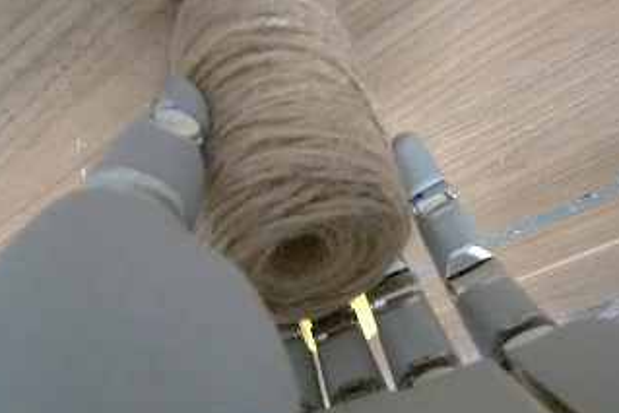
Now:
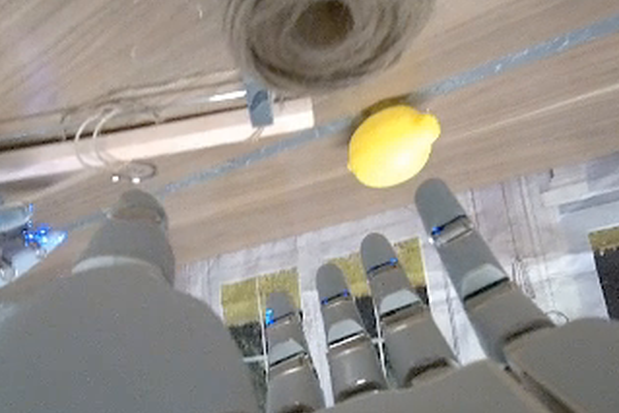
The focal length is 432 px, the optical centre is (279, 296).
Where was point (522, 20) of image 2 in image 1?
[475, 219]
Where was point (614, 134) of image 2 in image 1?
[581, 295]
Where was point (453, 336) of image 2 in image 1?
out of view
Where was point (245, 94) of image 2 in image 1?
hidden
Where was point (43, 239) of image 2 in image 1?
out of view
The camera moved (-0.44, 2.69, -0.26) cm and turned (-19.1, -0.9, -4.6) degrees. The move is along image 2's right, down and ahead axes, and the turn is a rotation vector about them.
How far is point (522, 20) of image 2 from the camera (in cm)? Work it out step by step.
In image 1: (475, 219)
Lens distortion: small, but non-square pixels can throw off triangulation
Depth by eye ≈ 29.0 cm
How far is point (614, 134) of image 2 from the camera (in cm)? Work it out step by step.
In image 1: (581, 295)
Lens distortion: small, but non-square pixels can throw off triangulation
Depth by eye ≈ 46.9 cm
